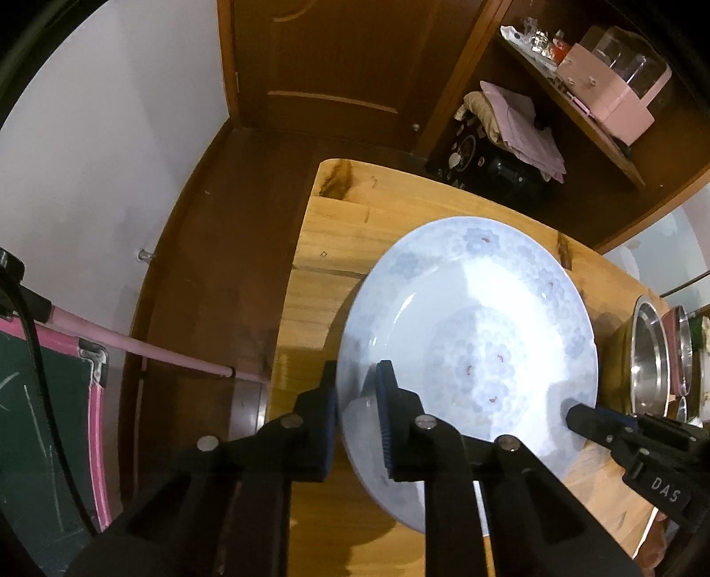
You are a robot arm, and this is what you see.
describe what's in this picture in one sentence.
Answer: black gripper jaws are around the edge of a white plate with a pale blue floral pattern on a wooden table, with a door and shelves in the background.
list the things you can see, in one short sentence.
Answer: a plate, a wooden table, black gripper jaws, metal containers, a door, shelves with a pink container, and a green board with a pink frame.
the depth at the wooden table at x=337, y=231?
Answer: About 157 mm
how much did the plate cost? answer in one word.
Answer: unknown
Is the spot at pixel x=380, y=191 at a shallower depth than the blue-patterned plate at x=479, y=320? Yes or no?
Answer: No
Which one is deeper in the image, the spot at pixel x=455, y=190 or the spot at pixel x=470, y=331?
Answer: The spot at pixel x=455, y=190
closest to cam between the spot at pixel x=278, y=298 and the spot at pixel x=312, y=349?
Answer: The spot at pixel x=312, y=349
